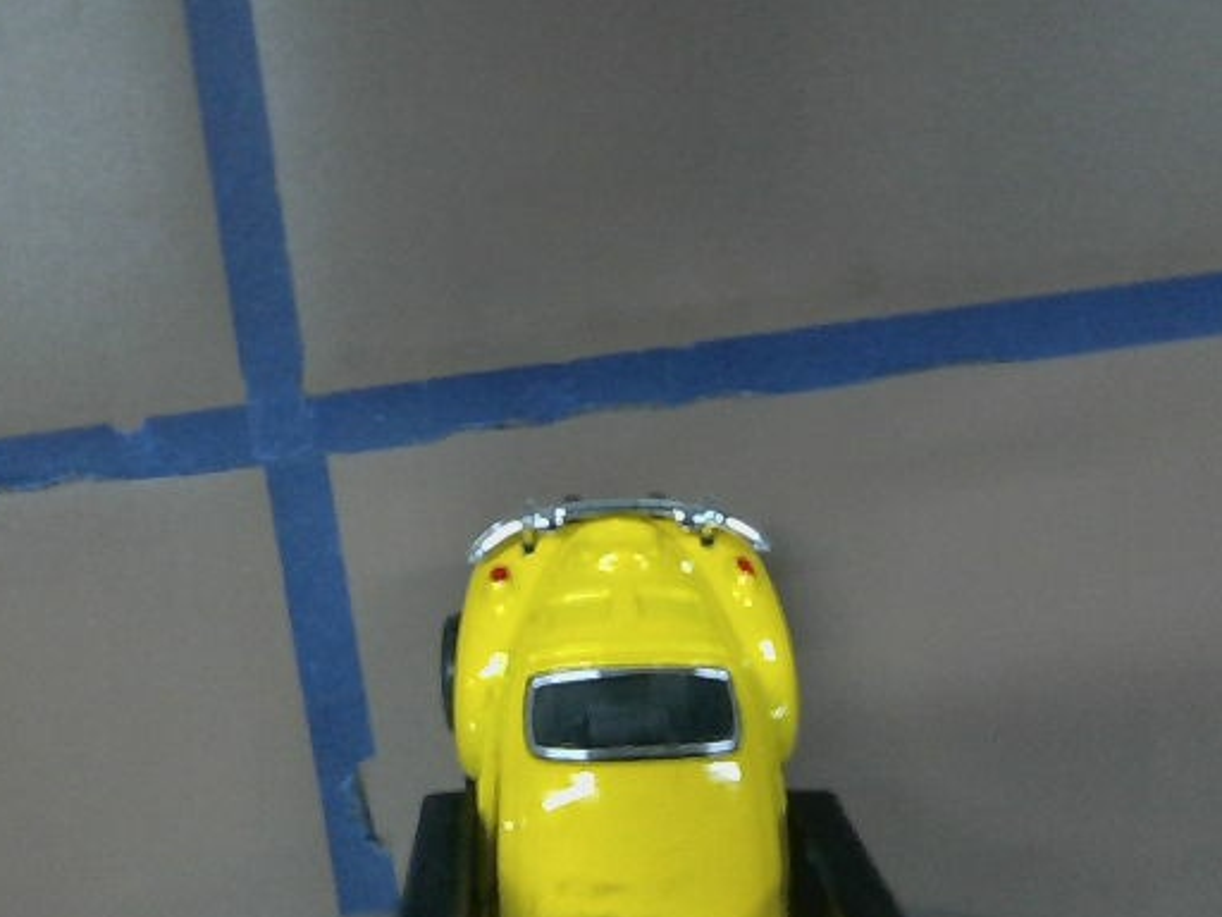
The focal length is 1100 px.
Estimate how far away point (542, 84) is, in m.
0.167
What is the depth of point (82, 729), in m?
0.178
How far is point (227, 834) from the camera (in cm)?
18.0
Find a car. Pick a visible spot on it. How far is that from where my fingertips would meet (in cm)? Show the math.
Where the fingertips would meet: at (630, 863), depth: about 16.0 cm
Car: at (619, 665), depth: about 14.4 cm
Forward = object depth - fingertip depth = 14.4 - 16.0 = -1.6 cm
Right of the fingertips: about -0.3 cm
Down from the fingertips: about -3.2 cm
Straight-line distance = sqrt(forward^2 + right^2 + down^2) = sqrt((-1.6)^2 + (-0.3)^2 + (-3.2)^2) = 3.6 cm
